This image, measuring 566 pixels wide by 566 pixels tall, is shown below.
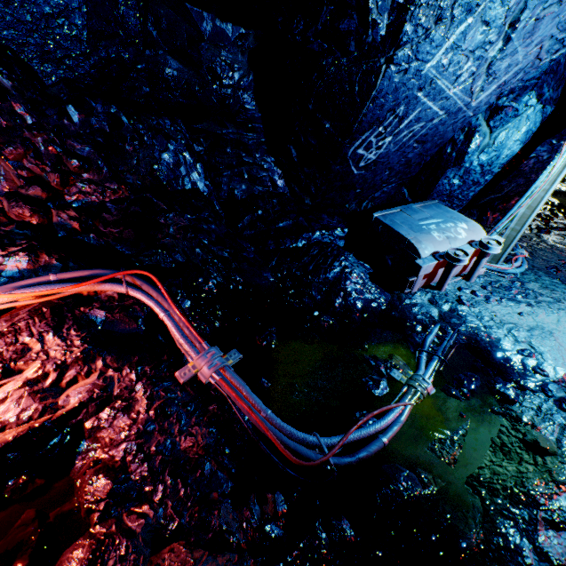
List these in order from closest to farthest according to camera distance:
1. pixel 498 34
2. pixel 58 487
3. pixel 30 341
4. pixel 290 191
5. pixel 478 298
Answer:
pixel 58 487 → pixel 30 341 → pixel 498 34 → pixel 478 298 → pixel 290 191

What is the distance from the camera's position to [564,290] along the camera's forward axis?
4.23 m

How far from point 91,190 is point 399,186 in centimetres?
456

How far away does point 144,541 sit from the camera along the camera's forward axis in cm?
156

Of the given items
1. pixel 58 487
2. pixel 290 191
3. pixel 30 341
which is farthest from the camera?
pixel 290 191

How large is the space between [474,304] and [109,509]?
4.24 metres

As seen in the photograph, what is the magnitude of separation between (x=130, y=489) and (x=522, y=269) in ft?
18.8

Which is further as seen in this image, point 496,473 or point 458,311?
point 458,311

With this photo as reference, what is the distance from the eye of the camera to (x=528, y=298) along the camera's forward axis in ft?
13.0

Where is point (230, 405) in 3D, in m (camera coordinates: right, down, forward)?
(-0.42, 0.97, 2.26)

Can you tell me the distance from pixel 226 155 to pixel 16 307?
2862 mm

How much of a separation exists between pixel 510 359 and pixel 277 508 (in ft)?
9.35

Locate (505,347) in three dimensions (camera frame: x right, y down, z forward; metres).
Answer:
(2.48, 0.72, 3.18)

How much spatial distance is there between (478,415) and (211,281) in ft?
9.49

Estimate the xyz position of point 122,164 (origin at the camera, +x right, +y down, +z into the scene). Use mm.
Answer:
(-1724, -1269, 3050)

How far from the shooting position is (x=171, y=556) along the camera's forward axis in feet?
5.10

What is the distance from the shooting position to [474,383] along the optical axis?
276cm

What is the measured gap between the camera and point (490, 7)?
2.58 metres

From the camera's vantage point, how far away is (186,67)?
2980 millimetres

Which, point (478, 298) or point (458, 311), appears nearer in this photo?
point (458, 311)

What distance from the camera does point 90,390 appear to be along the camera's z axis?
6.66 ft

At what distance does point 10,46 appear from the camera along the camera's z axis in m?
2.47

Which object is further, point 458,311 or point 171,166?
point 458,311
